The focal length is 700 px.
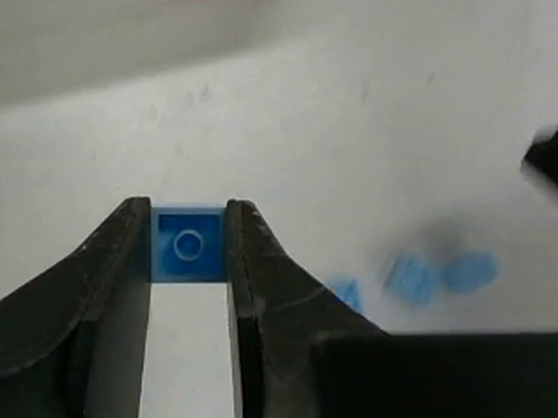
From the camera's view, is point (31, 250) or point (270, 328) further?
point (31, 250)

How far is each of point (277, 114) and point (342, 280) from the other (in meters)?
0.071

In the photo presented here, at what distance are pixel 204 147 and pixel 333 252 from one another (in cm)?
6.6

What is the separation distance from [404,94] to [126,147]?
0.395 feet

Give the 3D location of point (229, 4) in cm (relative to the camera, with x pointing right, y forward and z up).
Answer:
(-2.1, 28.1, 8.5)

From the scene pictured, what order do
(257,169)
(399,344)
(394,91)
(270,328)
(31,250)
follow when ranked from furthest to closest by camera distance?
(394,91)
(257,169)
(31,250)
(270,328)
(399,344)

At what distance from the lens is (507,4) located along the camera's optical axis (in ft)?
1.048

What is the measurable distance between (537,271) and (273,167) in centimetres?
12.2

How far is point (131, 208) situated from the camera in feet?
0.444

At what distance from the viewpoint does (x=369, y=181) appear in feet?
0.943

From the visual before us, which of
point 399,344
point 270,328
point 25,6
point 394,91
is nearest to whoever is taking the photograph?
point 399,344

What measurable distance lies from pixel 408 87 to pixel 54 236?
0.159 metres

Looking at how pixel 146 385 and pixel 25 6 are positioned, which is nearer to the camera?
pixel 25 6

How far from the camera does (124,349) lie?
0.324 ft

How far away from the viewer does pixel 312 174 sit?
0.922 feet

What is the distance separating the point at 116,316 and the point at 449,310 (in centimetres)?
21.9

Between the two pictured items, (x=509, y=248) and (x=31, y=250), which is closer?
(x=31, y=250)

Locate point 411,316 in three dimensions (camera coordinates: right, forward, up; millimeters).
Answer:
(52, 285, -42)

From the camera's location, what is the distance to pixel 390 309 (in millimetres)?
283

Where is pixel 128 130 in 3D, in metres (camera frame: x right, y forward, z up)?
(-0.058, 0.262, 0.030)

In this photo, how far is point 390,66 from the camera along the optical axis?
0.977 ft

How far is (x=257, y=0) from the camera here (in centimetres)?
28.4

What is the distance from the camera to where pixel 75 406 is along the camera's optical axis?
2.68 inches
